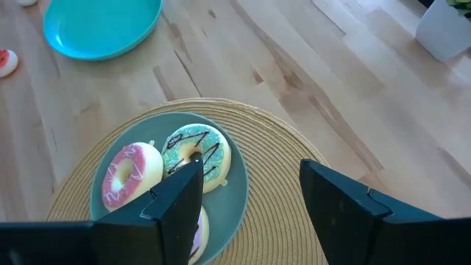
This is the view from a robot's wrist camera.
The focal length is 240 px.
Q: In the direction the gripper is pointing, would moving 6cm leave the fingertips short of the teal plate at <224, 202>?
a. Yes
b. No
A: a. Yes
Q: are your jaws right of the pink donut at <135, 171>?
a. Yes
b. No
A: a. Yes
Q: quick one: gripper goes right, does it move away from the teal plate at <224, 202>?
a. No
b. Yes
A: b. Yes
